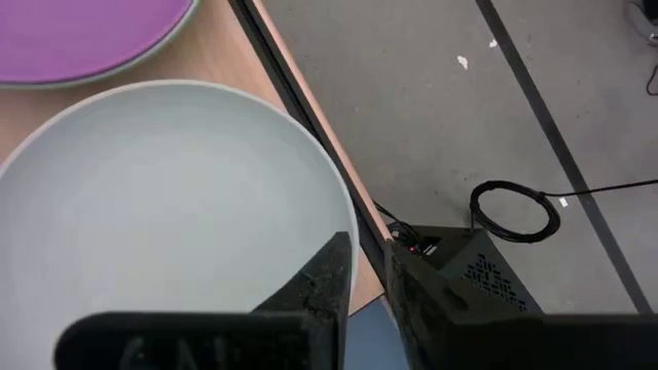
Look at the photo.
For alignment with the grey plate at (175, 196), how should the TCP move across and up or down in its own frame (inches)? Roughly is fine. Shift 4 inches to the left and 1 inch down.
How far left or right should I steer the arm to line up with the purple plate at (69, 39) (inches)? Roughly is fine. Close to 7 inches to the left.
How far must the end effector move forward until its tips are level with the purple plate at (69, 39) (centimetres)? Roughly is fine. 12 centimetres more.
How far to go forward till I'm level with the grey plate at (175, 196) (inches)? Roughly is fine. The grey plate at (175, 196) is 4 inches ahead.
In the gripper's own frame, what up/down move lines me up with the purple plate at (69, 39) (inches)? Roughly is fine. It's 3 inches up in the gripper's frame.
